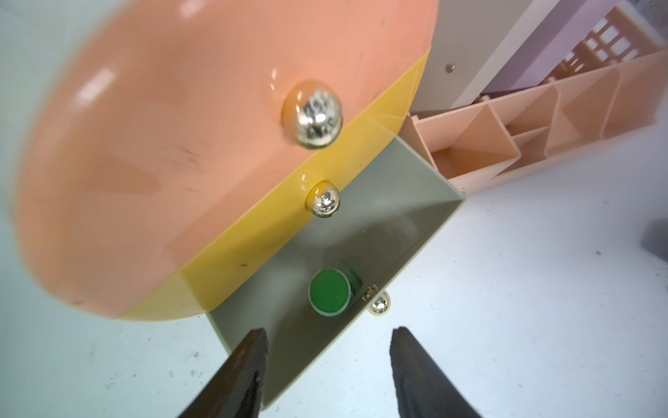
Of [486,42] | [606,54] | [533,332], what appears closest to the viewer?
[486,42]

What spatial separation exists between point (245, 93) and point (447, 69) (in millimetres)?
224

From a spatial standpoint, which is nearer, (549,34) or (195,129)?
(195,129)

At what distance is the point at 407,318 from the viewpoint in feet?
0.85

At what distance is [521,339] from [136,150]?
0.35 m

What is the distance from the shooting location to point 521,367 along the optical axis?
24.5 cm

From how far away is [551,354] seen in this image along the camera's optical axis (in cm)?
24.9

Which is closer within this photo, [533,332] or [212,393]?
[212,393]

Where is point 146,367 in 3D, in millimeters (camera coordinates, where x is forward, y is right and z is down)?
(241, -189, 156)

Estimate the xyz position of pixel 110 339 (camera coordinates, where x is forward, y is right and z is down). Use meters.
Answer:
(0.249, -0.234, 0.133)

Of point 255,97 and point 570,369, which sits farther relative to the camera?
point 570,369

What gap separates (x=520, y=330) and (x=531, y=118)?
22.3cm

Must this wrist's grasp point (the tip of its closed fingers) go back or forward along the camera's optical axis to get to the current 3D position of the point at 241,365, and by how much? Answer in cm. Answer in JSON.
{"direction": "back", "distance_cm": 2.4}

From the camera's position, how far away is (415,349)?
0.08m

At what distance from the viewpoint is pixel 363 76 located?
0.314ft

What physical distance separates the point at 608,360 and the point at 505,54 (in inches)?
12.35

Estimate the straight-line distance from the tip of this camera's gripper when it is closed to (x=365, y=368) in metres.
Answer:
0.19

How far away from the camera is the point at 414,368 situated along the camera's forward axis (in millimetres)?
71

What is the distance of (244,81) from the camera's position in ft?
0.20

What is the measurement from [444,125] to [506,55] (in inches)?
2.69

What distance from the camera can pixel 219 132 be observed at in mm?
66

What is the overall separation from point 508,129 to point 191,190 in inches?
14.19

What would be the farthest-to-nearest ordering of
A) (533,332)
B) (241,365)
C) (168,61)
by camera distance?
1. (533,332)
2. (241,365)
3. (168,61)

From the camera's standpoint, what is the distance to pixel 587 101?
0.905ft

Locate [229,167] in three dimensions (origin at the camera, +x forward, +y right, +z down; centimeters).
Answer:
(7.6, -3.3, -1.2)

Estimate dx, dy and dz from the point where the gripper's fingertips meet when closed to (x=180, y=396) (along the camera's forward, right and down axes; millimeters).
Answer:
(138, -149, 128)

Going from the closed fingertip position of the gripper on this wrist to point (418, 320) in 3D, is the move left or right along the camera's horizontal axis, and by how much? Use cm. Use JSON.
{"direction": "right", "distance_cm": 9.7}
